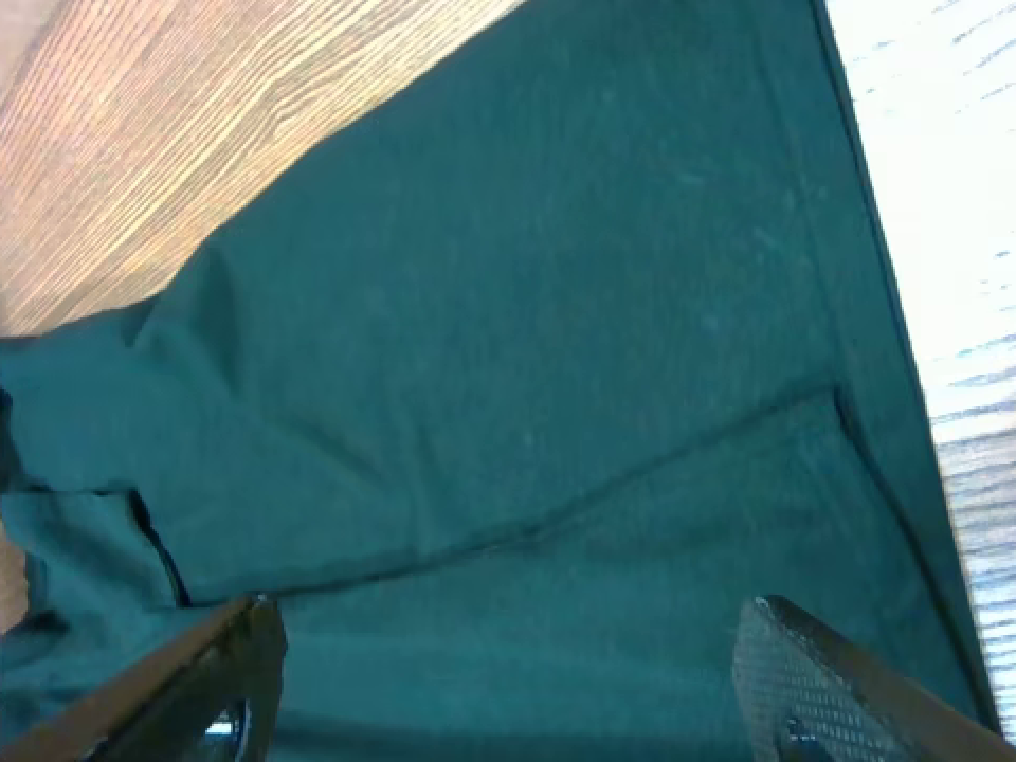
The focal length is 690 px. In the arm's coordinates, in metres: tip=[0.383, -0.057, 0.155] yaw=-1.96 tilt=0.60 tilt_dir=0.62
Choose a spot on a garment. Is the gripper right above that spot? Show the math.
Garment: pixel (498, 411)
Spot straight below the gripper: (750, 431)
Gap right in the image ≈ -0.099 m
Gap up in the image ≈ -0.002 m
Image right, in the arm's axes = (cos(yaw), sin(yaw)) = (cos(-1.96), sin(-1.96)) = (-0.379, -0.925)
Image up, in the arm's axes = (-sin(yaw), cos(yaw)) = (0.925, -0.379)
Move = gap right * image right + gap up * image up = -0.099 * (-0.379, -0.925) + (-0.002) * (0.925, -0.379) = (0.036, 0.092) m
New position = tip + move = (0.383, -0.057) + (0.036, 0.092) = (0.419, 0.035) m
Distance to move = sqrt(0.036^2 + 0.092^2) = 0.099 m
Lined up (within 0.02 m)? 0.099 >= 0.02, so no
